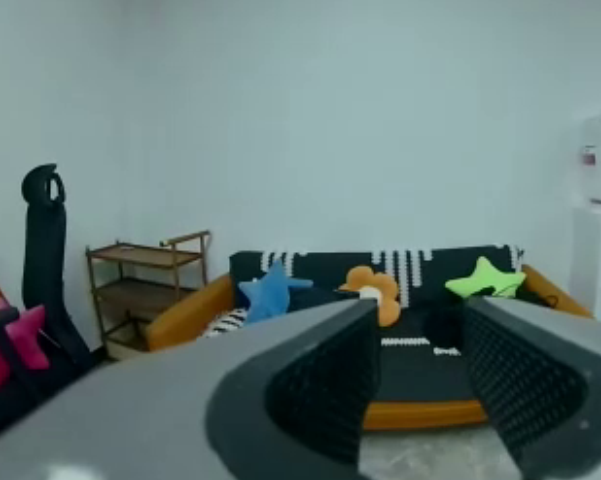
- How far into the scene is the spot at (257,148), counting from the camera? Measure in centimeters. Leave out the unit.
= 155
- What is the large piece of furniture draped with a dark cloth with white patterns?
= It is a sofa.
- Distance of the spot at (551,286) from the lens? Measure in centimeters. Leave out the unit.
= 97
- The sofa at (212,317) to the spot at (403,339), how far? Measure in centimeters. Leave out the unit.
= 87
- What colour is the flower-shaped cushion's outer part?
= Orange.
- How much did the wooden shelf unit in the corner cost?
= The photo can't tell.
